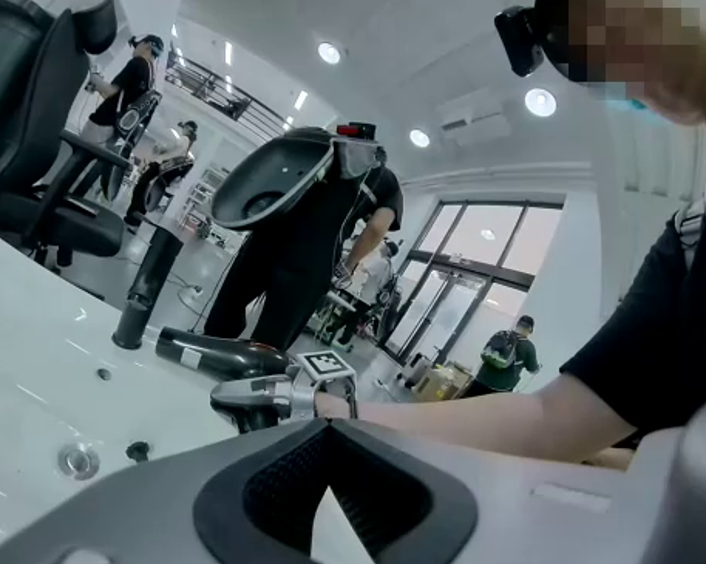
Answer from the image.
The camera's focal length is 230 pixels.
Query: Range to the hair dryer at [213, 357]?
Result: 28.9 cm, roughly.
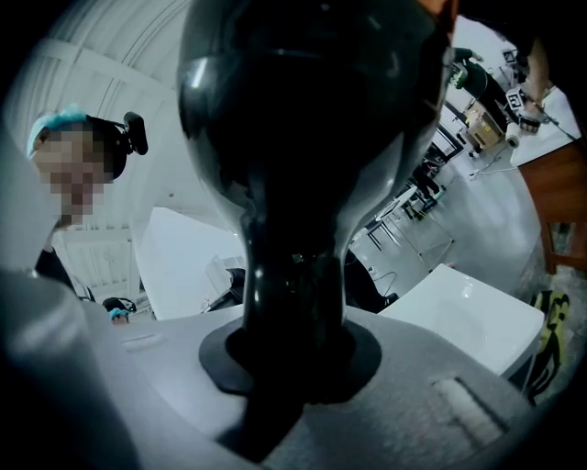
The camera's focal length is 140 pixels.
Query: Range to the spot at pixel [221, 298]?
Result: 110.9 cm, roughly.
